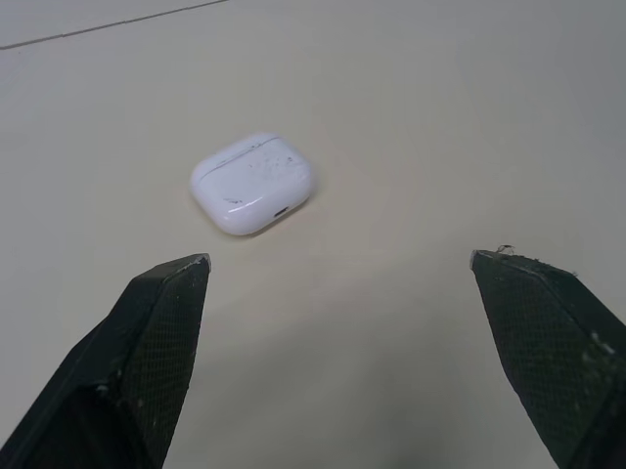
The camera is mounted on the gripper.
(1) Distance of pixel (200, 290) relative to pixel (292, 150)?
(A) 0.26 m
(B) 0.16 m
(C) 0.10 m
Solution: (C)
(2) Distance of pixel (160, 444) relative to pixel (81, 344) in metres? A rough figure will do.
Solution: 0.02 m
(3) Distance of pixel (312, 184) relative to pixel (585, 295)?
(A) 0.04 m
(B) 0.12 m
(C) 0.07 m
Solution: (B)
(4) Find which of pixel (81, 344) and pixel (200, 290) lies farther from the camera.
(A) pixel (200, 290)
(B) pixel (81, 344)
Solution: (A)
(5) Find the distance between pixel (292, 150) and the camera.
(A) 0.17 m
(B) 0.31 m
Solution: (A)
